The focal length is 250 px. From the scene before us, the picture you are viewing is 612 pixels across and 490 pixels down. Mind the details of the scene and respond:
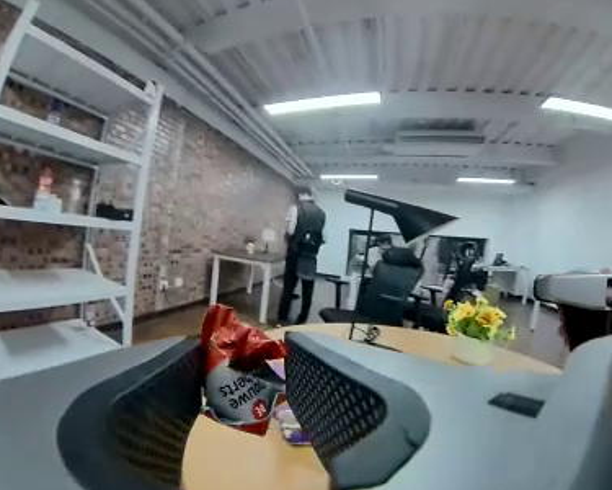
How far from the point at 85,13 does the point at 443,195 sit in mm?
6481

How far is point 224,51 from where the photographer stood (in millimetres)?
2077

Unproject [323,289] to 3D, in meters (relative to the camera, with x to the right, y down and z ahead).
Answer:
(0.366, 0.895, 5.048)

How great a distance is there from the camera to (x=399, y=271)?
2.224m

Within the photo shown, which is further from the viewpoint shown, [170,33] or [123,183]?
[123,183]

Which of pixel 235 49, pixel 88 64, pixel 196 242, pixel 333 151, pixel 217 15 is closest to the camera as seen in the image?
pixel 88 64

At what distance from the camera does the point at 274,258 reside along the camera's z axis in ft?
10.371

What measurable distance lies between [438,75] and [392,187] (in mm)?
3209

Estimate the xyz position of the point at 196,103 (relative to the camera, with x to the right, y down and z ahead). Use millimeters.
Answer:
(-1229, -1660, 2406)

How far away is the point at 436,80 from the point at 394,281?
7.806 feet

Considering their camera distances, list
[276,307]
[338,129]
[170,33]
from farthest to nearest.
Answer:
1. [338,129]
2. [276,307]
3. [170,33]

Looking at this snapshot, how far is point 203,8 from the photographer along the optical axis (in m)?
1.450

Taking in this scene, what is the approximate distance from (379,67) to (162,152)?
2.541 m

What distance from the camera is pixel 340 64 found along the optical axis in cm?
236.0

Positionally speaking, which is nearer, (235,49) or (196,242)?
(235,49)

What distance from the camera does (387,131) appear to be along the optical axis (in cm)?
404.7

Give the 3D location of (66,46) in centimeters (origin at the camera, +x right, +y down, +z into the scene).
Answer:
(-106.9, -91.6, 57.2)

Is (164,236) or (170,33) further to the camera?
(164,236)

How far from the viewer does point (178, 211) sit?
243.8 cm

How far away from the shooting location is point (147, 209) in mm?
2010

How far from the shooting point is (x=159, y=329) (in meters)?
2.083

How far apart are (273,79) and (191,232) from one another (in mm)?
2177

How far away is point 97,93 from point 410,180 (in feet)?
18.660
